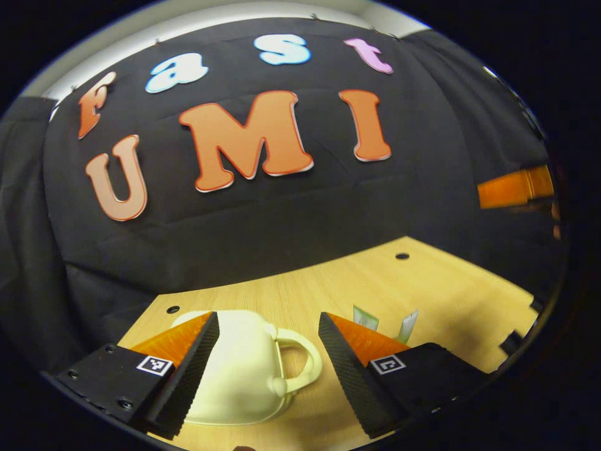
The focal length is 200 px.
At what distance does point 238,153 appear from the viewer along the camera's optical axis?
51.0 cm

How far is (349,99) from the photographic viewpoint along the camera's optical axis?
0.53 metres

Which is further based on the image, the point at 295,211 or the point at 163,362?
the point at 295,211

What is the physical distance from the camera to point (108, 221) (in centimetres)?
47.0

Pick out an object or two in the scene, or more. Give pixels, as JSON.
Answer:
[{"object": "closed cream hard-shell suitcase", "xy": [243, 369]}]

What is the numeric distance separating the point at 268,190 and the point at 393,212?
0.45 m

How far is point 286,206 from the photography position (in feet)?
1.98

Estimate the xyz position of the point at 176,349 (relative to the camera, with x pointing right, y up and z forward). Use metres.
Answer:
(-0.060, -0.073, 0.069)

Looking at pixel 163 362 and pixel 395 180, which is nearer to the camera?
pixel 163 362

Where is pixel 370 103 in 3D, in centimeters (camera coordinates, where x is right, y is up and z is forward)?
(25.5, 45.5, 52.0)

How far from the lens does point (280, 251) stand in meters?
0.64

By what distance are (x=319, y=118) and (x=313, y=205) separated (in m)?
0.32

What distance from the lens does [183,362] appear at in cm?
5.9

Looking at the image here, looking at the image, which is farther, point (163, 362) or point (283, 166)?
point (283, 166)

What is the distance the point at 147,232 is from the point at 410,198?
0.92 metres

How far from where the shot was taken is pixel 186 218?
540 millimetres

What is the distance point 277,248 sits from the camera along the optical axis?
63.4 centimetres

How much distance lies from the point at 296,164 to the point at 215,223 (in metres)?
0.32
